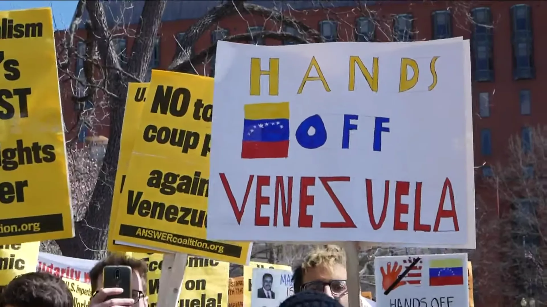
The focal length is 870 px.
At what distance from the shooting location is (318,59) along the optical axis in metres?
3.56

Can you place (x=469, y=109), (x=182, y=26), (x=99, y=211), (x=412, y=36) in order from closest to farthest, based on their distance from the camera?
(x=469, y=109) → (x=99, y=211) → (x=412, y=36) → (x=182, y=26)

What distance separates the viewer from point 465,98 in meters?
3.46

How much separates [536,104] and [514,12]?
5.21 meters

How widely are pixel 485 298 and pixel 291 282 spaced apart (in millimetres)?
30799

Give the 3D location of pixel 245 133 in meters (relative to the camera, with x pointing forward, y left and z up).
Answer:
(3.49, 0.11, 0.08)

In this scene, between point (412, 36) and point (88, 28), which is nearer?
point (88, 28)

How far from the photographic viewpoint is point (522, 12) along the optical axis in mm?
47500

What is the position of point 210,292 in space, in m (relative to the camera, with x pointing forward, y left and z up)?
(6.17, 0.45, -0.99)

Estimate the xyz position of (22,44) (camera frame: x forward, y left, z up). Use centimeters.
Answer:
(396, 114, 50)

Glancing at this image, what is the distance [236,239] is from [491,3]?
1825 inches

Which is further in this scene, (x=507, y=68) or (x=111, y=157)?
(x=507, y=68)

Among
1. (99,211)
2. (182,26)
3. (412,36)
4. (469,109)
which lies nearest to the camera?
(469,109)

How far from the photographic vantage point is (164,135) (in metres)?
4.78

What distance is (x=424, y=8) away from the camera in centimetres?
4734

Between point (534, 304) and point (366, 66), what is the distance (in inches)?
1289

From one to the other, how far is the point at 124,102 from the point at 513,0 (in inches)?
1598

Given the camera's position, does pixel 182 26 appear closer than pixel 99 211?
No

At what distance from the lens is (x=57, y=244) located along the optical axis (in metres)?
12.0

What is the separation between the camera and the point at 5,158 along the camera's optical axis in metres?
3.82

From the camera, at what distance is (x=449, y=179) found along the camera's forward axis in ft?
11.0

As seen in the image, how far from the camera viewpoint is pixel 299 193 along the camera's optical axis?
134 inches

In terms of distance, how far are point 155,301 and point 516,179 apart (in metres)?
34.5
